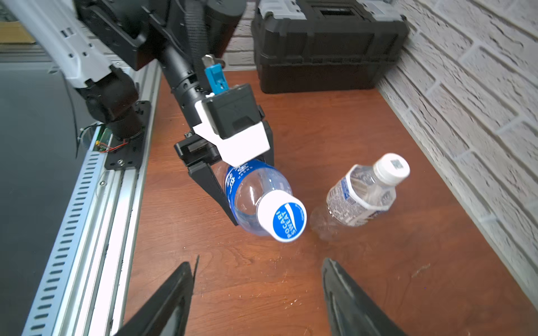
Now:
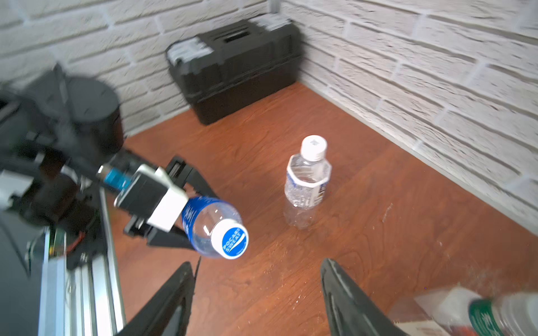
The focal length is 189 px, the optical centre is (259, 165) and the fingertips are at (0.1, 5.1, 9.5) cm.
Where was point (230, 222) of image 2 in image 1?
[289, 196]
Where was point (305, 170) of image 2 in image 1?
[358, 186]
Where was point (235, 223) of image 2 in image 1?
[295, 200]
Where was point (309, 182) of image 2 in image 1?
[364, 201]
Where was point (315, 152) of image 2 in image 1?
[392, 174]
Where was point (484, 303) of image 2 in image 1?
out of view
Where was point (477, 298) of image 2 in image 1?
out of view
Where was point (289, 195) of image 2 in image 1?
[331, 203]
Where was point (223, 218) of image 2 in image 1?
[278, 189]
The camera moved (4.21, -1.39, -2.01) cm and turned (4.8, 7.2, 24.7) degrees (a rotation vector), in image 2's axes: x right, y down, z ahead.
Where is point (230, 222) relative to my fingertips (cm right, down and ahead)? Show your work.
Same point in image 1: (289, 196)
Lens distortion: small
With the camera's turn undone = (289, 196) rotated by (-4.8, -7.2, -24.7) degrees = (279, 201)
Parallax in x = 279 - 230 = 49 px
Pixels from centre = 279 - 259 = 20 px
Depth = (focal length * move right - pixels from centre * move ahead) / parallax = (189 * 4.21 - 20 * (-2.01)) / 49 = (795.69 - (-40.2)) / 49 = 835.89 / 49 = 17.1 cm
Right of the camera ~ -2.6 cm
Down from the camera ~ 4.8 cm
Offset = (right, down, depth) - fingertips = (-2.6, 4.8, 17.1) - (0.1, 5.1, 9.5) = (-2.7, -0.3, 7.6) cm
If I closed now, would that point be between the fingertips? no
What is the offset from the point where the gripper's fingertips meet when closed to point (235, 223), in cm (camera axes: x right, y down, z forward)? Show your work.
Same point in image 1: (295, 200)
Lens distortion: small
With the camera's turn undone = (295, 200) rotated by (-4.8, -7.2, -24.7) degrees = (286, 202)
Parallax in x = 286 - 235 = 51 px
Pixels from centre = 286 - 259 = 27 px
Depth = (focal length * move right - pixels from centre * move ahead) / parallax = (189 * 4.21 - 27 * (-2.01)) / 51 = (795.69 - (-54.27)) / 51 = 849.96 / 51 = 16.7 cm
Right of the camera ~ -2.1 cm
Down from the camera ~ 4.8 cm
Offset = (right, down, depth) - fingertips = (-2.1, 4.8, 16.7) - (0.1, 5.1, 9.5) = (-2.2, -0.3, 7.2) cm
If I closed now, would that point be between the fingertips? no
